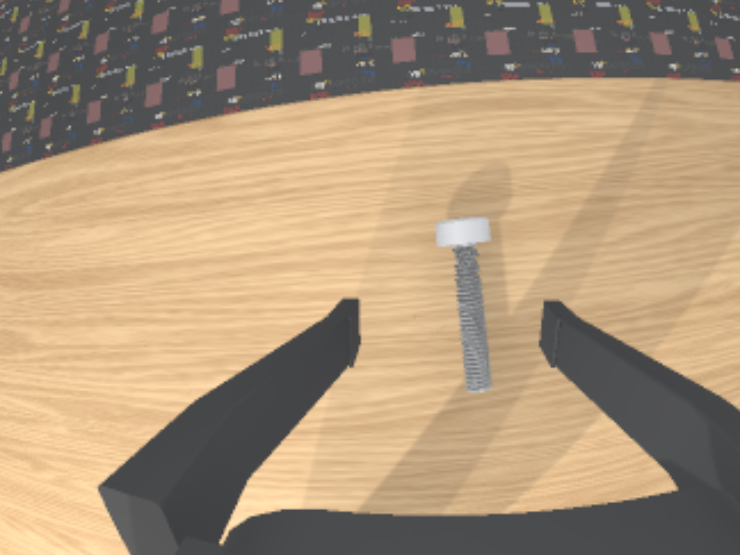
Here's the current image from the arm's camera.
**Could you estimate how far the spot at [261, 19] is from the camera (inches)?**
~44.2 in

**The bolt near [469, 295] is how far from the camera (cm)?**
~30.3 cm

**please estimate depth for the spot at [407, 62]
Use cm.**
~107.9 cm

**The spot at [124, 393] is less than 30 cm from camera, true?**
no

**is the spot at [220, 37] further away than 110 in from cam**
no

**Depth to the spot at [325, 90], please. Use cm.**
~111.2 cm

